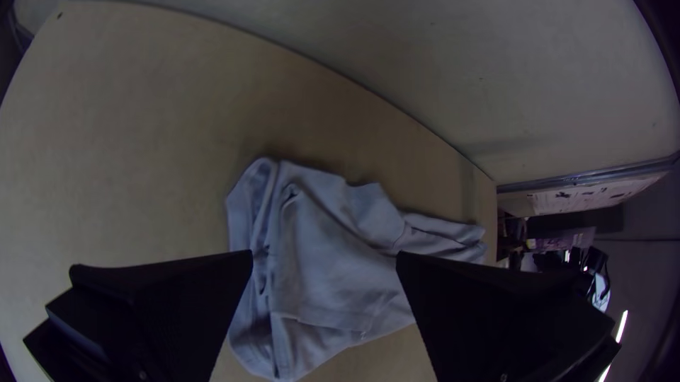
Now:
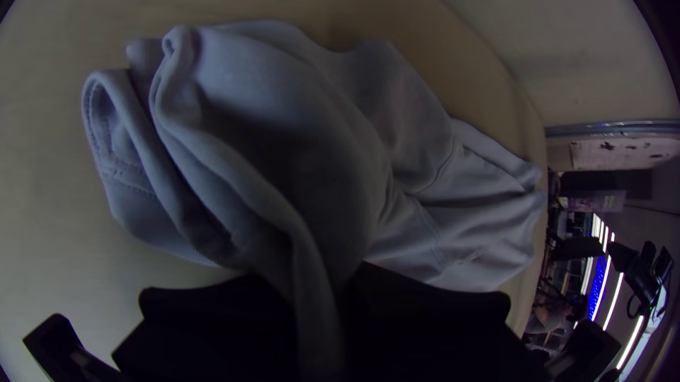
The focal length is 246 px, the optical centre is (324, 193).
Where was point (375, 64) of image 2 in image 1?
[346, 190]
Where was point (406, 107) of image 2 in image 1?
[359, 213]
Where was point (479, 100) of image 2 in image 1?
[420, 186]
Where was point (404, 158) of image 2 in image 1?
[356, 240]
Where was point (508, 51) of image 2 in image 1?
[458, 136]
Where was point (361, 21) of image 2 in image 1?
[341, 151]
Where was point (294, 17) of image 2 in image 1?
[304, 156]
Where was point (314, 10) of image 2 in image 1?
[315, 149]
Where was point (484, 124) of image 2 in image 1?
[423, 204]
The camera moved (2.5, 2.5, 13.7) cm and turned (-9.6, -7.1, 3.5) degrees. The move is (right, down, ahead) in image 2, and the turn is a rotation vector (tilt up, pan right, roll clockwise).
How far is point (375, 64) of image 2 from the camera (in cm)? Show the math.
In image 1: (346, 190)
Lens distortion: too large to triangulate
Depth by eye ≈ 12.8 cm
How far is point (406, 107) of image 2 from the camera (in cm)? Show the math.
In image 1: (359, 213)
Lens distortion: too large to triangulate
Depth by eye ≈ 13.5 cm
